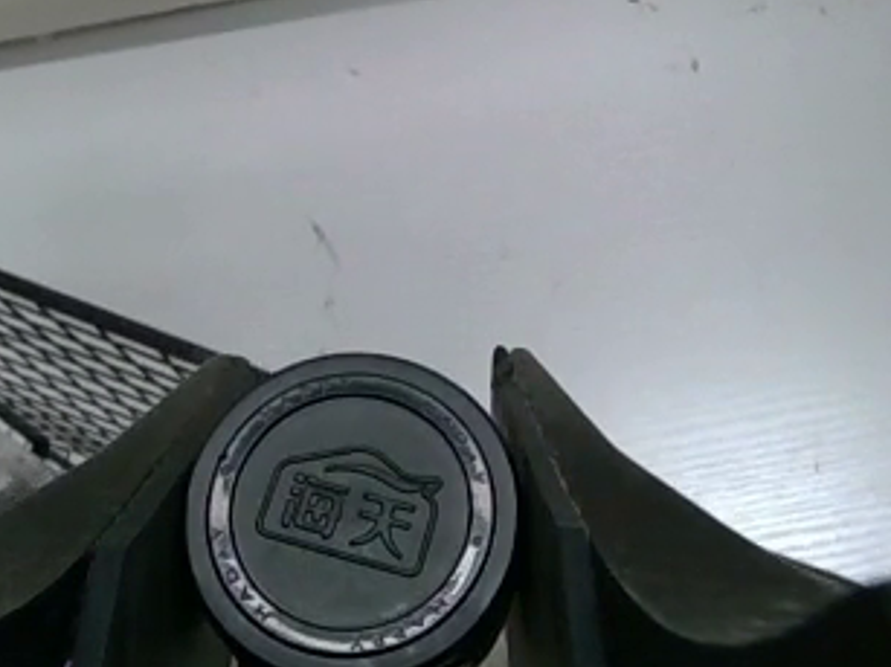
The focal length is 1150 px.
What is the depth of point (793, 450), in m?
0.408
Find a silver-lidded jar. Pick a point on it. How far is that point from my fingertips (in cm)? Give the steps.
Where the fingertips would meet: pixel (374, 377), depth: about 14.9 cm
Silver-lidded jar: pixel (355, 503), depth: about 10.6 cm
Ahead = object depth - fingertip depth = 10.6 - 14.9 = -4.3 cm
Right of the fingertips: about 0.0 cm
Down from the fingertips: about 0.6 cm
Distance = sqrt(ahead^2 + right^2 + down^2) = sqrt((-4.3)^2 + 0.0^2 + 0.6^2) = 4.3 cm
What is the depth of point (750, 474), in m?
0.407
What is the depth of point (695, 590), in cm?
7.3
